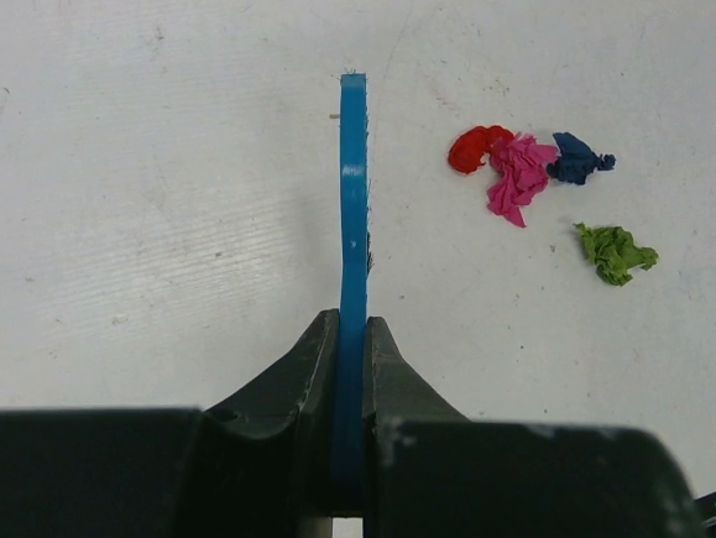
**Question:** depth of point (623, 204)
**Answer:** 14.8 in

**Question:** distance from camera to point (502, 333)?
**Answer:** 13.8 in

**Question:** What is the depth value of point (322, 358)?
**Answer:** 4.1 in

**Question:** From the camera's point of view, which is nearer: point (668, 388) or point (230, 130)?
**Answer:** Point (230, 130)

